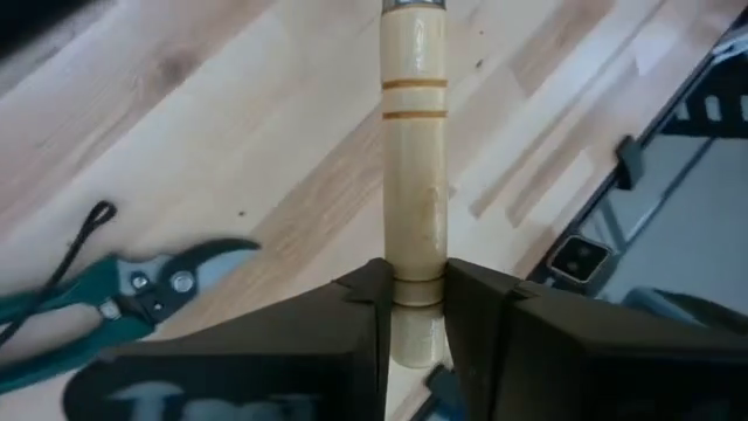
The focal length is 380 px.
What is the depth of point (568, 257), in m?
0.362
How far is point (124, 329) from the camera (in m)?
0.213
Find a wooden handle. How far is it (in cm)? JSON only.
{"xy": [414, 19], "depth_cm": 8.9}
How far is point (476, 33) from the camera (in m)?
0.282
